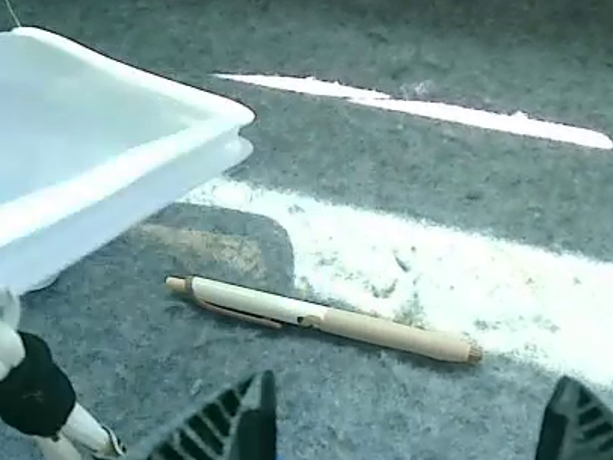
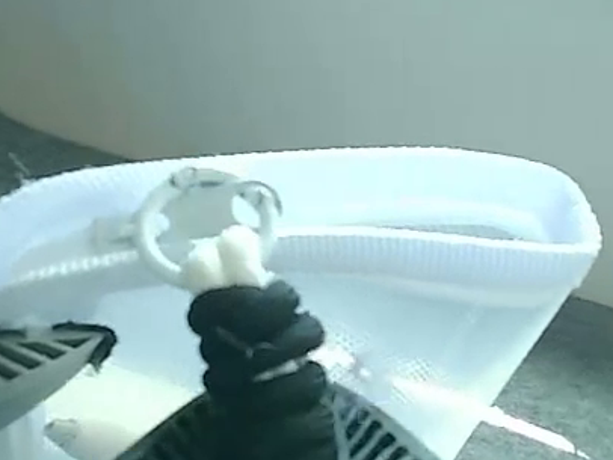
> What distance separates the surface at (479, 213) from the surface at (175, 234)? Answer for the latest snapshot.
6.8 centimeters.
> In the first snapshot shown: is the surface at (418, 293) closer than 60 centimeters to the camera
Yes.
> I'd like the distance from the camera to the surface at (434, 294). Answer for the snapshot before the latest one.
30.2 centimeters.
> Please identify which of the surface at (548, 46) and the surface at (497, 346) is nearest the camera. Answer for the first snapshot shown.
The surface at (497, 346).
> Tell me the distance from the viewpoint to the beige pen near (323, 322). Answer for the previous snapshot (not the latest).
29.3 centimeters.
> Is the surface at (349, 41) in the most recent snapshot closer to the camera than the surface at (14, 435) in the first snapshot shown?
No.
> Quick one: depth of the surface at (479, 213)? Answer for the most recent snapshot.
14.8 centimeters.
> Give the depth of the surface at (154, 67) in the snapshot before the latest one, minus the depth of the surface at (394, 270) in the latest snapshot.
28.4 centimeters.
